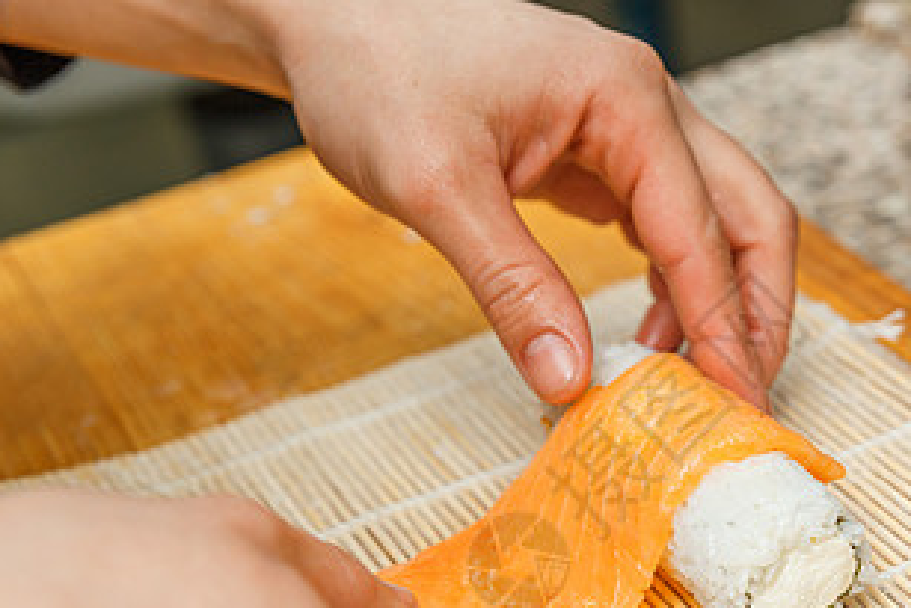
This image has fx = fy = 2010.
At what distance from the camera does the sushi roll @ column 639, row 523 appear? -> ~497 millimeters
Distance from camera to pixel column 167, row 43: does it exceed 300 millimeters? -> Yes
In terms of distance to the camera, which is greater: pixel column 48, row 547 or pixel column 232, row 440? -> Pixel column 232, row 440
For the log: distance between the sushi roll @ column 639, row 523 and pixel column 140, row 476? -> ~169 millimeters
